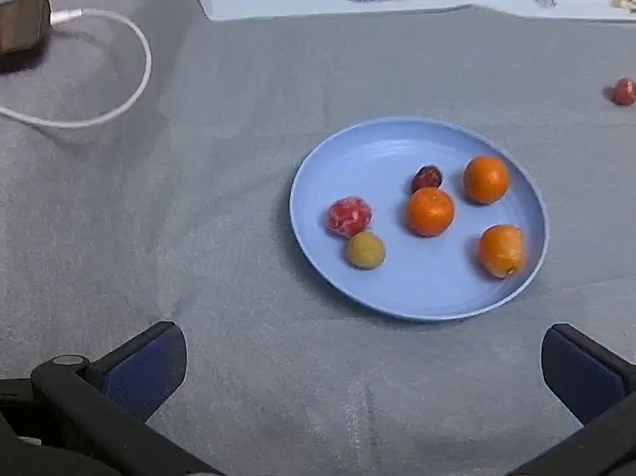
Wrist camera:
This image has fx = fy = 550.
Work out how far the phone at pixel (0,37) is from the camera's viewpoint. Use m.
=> Close to 0.282 m.
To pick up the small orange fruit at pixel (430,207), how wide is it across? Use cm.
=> Around 3.6 cm across.
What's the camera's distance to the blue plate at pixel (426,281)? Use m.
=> Estimated at 0.391 m.
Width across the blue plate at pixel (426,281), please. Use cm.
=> Around 19.7 cm, I'd say.
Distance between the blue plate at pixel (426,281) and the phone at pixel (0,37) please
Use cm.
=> roughly 33.9 cm
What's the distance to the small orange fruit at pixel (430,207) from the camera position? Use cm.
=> 40.7 cm, roughly.
